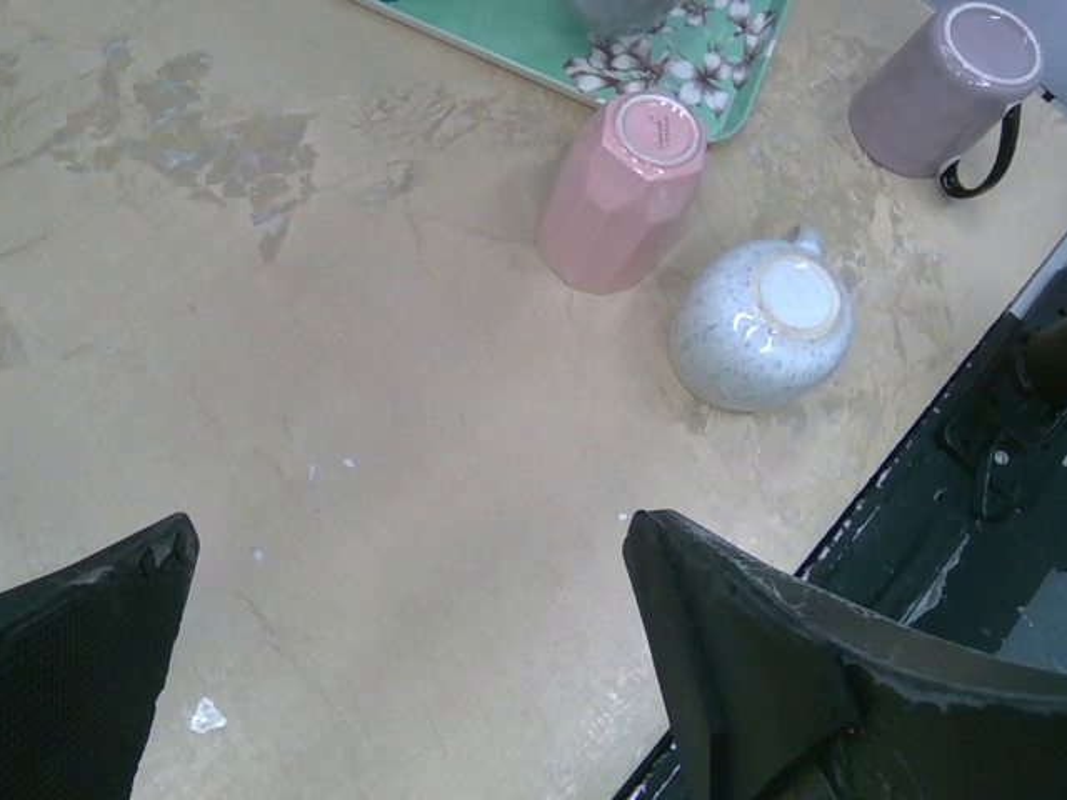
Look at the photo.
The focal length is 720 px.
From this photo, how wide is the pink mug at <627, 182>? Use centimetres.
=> 7.2
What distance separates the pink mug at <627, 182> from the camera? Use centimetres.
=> 38.1
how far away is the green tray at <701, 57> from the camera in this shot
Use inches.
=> 21.5
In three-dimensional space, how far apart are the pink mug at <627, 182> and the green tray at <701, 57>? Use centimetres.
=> 24.1
